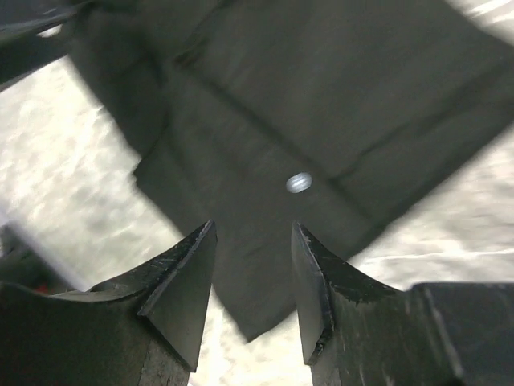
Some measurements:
**Question:** How much further along its pointing direction must the tool tip go to reach the level of the pale button?
**Answer:** 2.5 inches

**Question:** How far is the dark cloth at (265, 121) from the end of the gripper fingers?
**Answer:** 4.2 inches

**Question:** Can you confirm the pale button lies to the right of the end effector?
**Answer:** yes

